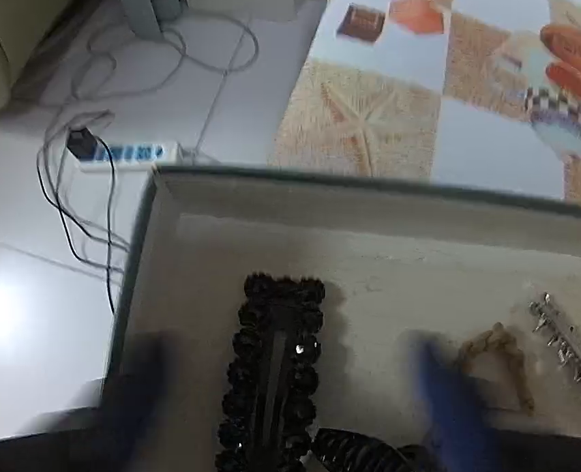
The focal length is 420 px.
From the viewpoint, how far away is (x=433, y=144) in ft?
0.552

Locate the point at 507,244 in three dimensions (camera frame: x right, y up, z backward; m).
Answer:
(0.084, -0.004, -0.147)

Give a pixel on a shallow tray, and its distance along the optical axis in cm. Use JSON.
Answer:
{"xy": [425, 199], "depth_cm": 12.8}

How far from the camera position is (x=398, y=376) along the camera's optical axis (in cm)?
13.6

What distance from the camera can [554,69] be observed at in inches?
7.25

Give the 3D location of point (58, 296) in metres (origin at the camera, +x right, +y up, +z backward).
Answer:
(-0.448, -0.118, -0.719)

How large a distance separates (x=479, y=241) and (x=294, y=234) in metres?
0.070

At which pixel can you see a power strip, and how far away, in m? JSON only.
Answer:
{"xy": [125, 155], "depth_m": 0.778}

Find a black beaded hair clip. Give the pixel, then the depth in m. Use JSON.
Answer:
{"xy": [271, 397], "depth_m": 0.127}

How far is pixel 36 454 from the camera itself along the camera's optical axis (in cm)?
6.3

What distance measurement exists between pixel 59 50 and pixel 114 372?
1102 millimetres

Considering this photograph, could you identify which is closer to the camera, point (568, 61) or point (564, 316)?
point (564, 316)

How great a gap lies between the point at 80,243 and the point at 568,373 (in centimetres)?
80.4

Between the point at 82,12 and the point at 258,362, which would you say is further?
the point at 82,12

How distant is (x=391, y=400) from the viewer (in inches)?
5.23

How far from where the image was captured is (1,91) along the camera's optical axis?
660 mm

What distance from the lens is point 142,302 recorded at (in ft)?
0.407

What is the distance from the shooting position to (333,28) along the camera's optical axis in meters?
0.188

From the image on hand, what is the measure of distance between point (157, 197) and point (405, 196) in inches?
3.03

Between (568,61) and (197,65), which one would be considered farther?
(197,65)
